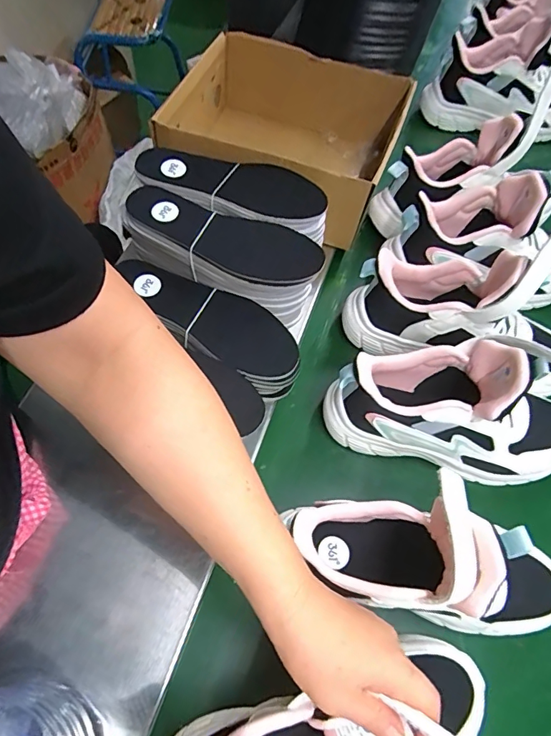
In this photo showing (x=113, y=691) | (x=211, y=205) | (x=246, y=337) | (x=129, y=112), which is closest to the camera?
(x=113, y=691)

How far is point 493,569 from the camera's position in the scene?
0.30 m

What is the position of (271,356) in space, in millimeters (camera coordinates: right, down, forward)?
(-5, -10, 426)

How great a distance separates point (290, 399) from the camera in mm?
498

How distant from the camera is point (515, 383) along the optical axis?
1.233ft

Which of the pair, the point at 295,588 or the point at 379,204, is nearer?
the point at 295,588

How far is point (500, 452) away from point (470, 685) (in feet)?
0.63

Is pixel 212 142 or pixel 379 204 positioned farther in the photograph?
pixel 379 204

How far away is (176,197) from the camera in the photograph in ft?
1.56

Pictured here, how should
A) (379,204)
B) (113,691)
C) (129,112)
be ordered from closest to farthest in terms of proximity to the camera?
(113,691) → (379,204) → (129,112)

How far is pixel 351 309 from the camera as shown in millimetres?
521

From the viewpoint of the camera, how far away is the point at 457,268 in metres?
0.48

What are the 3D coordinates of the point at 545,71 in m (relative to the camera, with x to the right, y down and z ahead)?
(0.388, -0.428, 0.702)

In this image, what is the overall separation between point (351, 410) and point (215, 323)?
15.5 centimetres

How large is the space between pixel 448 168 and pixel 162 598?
0.60m

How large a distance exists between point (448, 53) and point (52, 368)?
73.3 cm

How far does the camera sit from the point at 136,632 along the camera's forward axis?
1.137 ft

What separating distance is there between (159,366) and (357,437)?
0.26 metres

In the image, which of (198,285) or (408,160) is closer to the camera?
(198,285)

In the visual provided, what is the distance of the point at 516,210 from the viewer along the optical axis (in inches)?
20.32

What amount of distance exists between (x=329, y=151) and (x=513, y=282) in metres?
0.36

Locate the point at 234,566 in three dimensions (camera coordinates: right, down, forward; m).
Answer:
(-0.024, 0.116, 0.261)

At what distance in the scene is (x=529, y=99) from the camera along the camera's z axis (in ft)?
2.22
